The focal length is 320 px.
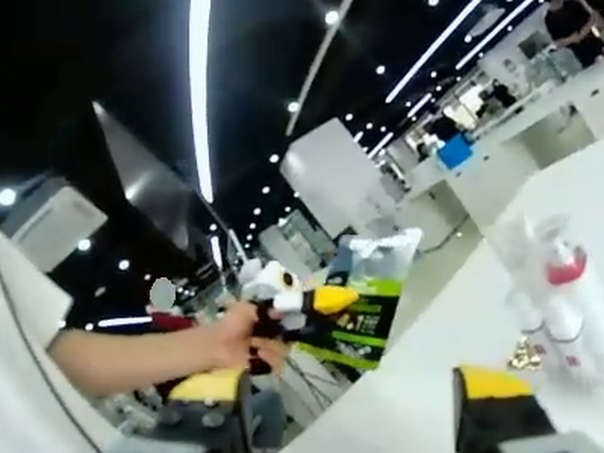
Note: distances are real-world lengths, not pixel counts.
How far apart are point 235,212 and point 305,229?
1.27 m

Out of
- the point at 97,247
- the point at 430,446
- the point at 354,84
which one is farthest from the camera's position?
the point at 354,84

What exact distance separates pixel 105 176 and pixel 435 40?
508.0 cm

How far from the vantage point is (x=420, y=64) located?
4.65 metres

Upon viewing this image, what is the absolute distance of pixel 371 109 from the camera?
498.4 centimetres

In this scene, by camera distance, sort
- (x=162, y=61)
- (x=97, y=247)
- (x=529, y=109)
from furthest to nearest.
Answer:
(x=97, y=247) > (x=529, y=109) > (x=162, y=61)

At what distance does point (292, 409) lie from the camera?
1.74 meters

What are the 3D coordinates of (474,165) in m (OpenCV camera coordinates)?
(1.501, -0.548, 2.459)

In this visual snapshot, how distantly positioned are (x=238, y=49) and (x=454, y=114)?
3749 mm

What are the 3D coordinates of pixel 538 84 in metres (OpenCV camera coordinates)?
(3.807, -2.447, 3.787)

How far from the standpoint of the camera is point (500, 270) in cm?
54.9

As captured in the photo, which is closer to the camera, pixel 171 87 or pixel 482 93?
pixel 171 87

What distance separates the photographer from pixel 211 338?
1.238ft

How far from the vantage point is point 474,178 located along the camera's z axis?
99.38 inches

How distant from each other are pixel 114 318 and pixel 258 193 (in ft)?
11.47

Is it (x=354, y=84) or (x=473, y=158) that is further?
(x=354, y=84)

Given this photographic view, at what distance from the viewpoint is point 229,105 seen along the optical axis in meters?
3.35

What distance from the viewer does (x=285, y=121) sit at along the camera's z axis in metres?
4.37

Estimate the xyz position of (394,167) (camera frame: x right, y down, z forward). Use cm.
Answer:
(146.6, -95.9, 487.9)

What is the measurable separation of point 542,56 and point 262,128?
460.3 cm

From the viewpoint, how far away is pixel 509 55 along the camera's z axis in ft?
13.23

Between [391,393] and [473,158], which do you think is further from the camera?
[473,158]

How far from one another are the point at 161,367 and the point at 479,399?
0.38 m
